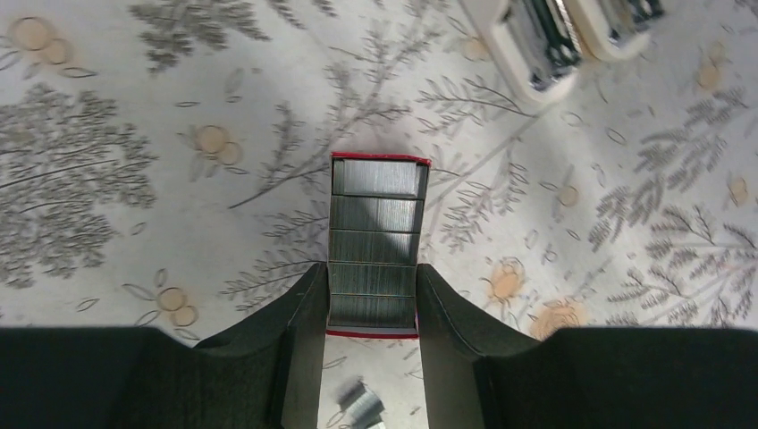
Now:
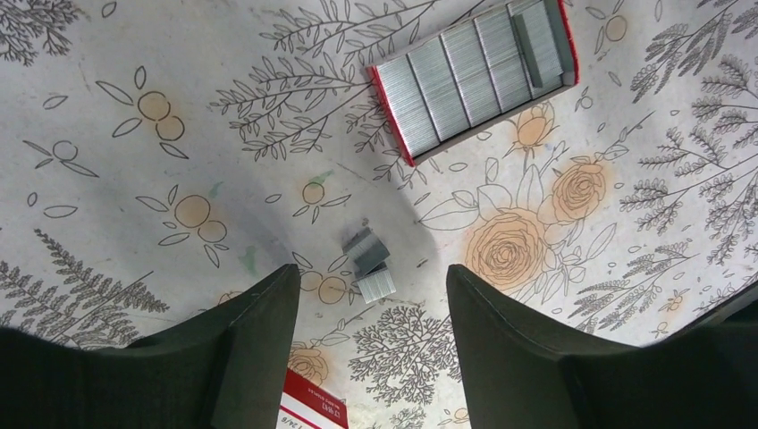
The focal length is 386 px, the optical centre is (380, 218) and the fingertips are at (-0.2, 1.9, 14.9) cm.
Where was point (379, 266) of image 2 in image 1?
[374, 421]
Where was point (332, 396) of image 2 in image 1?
out of view
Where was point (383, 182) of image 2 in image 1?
[374, 343]
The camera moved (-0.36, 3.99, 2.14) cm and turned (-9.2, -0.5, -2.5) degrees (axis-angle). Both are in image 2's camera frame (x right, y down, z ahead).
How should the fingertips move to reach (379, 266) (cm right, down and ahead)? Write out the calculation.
In image 1: (374, 421)
Lens distortion: small
With the camera's turn undone = (374, 421) rotated by (9.2, 0.5, 2.5) degrees = (371, 347)
Disparity in y = 347 - 266 = 81 px
Pixels from centre = 347 - 218 = 129 px
Depth = (focal length * move down - pixels from centre * move ahead) / disparity = (386 * 3.99 - 129 * 2.14) / 81 = (1540.14 - 276.06) / 81 = 1264.08 / 81 = 15.6 cm
Right of the camera = (x - centre x) * depth / focal length = (379 - 380) * 15.6 / 386 = 0.0 cm
Down from the camera = (y - centre y) * depth / focal length = (266 - 218) * 15.6 / 386 = 1.9 cm
From the fingertips = (right, down, depth) - fingertips = (0.0, 1.9, 15.6) - (-0.2, 1.9, 14.9) = (0.2, 0.0, 0.7) cm
Between the fingers? yes
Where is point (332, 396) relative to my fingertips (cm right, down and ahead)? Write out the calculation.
In image 1: out of view, so can't triangulate
Depth by eye ~ 17.6 cm
Right of the camera = (x - centre x) * depth / focal length = (332 - 380) * 17.6 / 386 = -2.2 cm
Down from the camera = (y - centre y) * depth / focal length = (396 - 218) * 17.6 / 386 = 8.1 cm
From the fingertips = (right, down, depth) - fingertips = (-2.2, 8.1, 17.6) - (-0.2, 1.9, 14.9) = (-2.0, 6.2, 2.7) cm
Between the fingers? no
